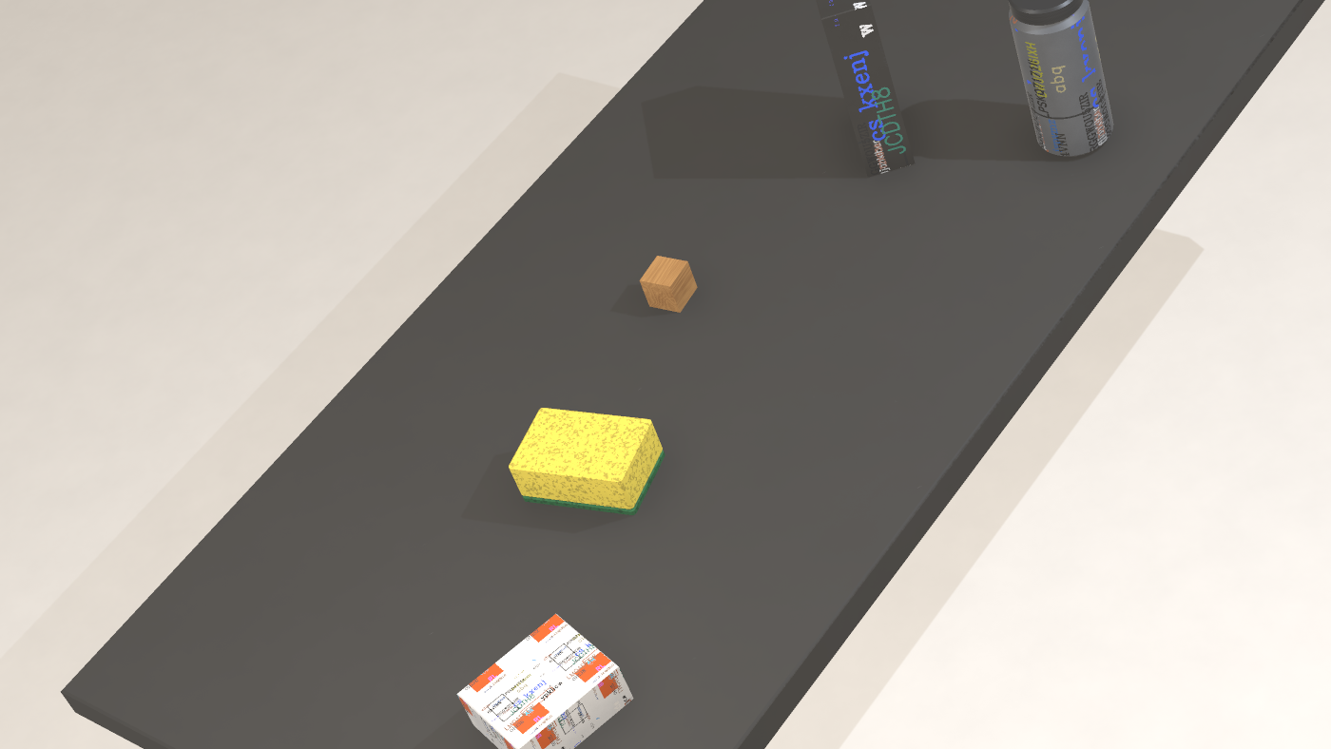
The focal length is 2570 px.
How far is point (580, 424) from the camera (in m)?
1.921
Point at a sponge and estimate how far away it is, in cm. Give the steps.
Location: (588, 461)
Opposite edges: (516, 451), (657, 469)
Size in pixels = sqrt((657 - 516)^2 + (469 - 451)^2) = 142 px
Real size ≈ 10.6 cm
Distance from the camera = focal length * real size / size in pixels = 2570 * 10.6 / 142 = 191.8 cm
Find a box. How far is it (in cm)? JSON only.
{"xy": [546, 691], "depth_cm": 175.1}
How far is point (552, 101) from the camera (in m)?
3.318
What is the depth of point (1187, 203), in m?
2.860
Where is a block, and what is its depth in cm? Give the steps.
Location: (668, 283)
Opposite edges: (641, 278), (695, 289)
Size in pixels = sqrt((695 - 641)^2 + (289 - 278)^2) = 55 px
Real size ≈ 4.5 cm
Distance from the camera = focal length * real size / size in pixels = 2570 * 4.5 / 55 = 210.3 cm
